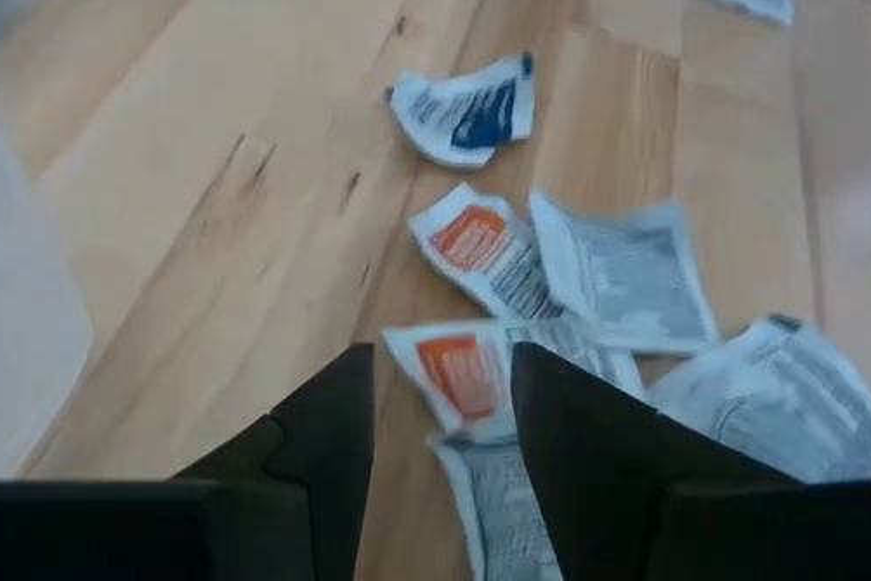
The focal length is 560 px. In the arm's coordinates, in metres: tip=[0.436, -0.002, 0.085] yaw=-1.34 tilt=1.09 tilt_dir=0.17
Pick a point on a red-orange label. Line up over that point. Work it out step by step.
Red-orange label: at (464, 365)
Going straight down, the gripper lands at: (428, 428)
Error right in the image ≈ 0.009 m
Error up in the image ≈ 0.015 m
Image right, in the arm's axes = (cos(yaw), sin(yaw)) = (cos(-1.34), sin(-1.34)) = (0.229, -0.973)
Image up, in the arm's axes = (-sin(yaw), cos(yaw)) = (0.973, 0.229)
Move = error right × image right + error up × image up = 0.009 × (0.229, -0.973) + 0.015 × (0.973, 0.229) = (0.017, -0.005) m
Target = tip + move = (0.436, -0.002) + (0.017, -0.005) = (0.453, -0.007) m
Length of the move = √(0.017² + (-0.005)²) = 0.018 m
Lined up to begin with (within 0.02 m)? 0.018 < 0.02, so yes
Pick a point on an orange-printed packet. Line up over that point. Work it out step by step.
Orange-printed packet: at (474, 240)
Going straight down, the gripper lands at: (428, 428)
Error right in the image ≈ 0.013 m
Error up in the image ≈ 0.050 m
Image right, in the arm's axes = (cos(yaw), sin(yaw)) = (cos(-1.34), sin(-1.34)) = (0.229, -0.973)
Image up, in the arm's axes = (-sin(yaw), cos(yaw)) = (0.973, 0.229)
Move = error right × image right + error up × image up = 0.013 × (0.229, -0.973) + 0.050 × (0.973, 0.229) = (0.052, -0.001) m
Target = tip + move = (0.436, -0.002) + (0.052, -0.001) = (0.488, -0.003) m
Length of the move = √(0.052² + (-0.001)²) = 0.052 m
Lined up to begin with (within 0.02 m)? 0.052 ≥ 0.02, so no
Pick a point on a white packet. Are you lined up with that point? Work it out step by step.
White packet: at (618, 262)
Going straight down, the gripper lands at: (428, 428)
Error right in the image ≈ 0.053 m
Error up in the image ≈ 0.045 m
Image right, in the arm's axes = (cos(yaw), sin(yaw)) = (cos(-1.34), sin(-1.34)) = (0.229, -0.973)
Image up, in the arm's axes = (-sin(yaw), cos(yaw)) = (0.973, 0.229)
Move = error right × image right + error up × image up = 0.053 × (0.229, -0.973) + 0.045 × (0.973, 0.229) = (0.056, -0.041) m
Target = tip + move = (0.436, -0.002) + (0.056, -0.041) = (0.492, -0.043) m
Length of the move = √(0.056² + (-0.041)²) = 0.069 m
Lined up (within 0.02 m)? 0.069 ≥ 0.02, so no
